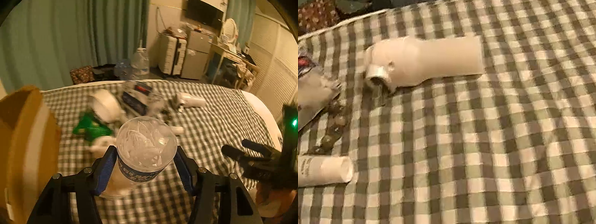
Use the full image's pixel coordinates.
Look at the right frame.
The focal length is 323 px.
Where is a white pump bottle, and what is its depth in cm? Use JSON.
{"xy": [423, 63], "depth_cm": 25.4}
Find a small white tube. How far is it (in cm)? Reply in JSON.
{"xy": [319, 170], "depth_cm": 23.4}
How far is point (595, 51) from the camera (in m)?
0.239
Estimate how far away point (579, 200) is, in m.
0.177
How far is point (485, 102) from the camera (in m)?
0.241
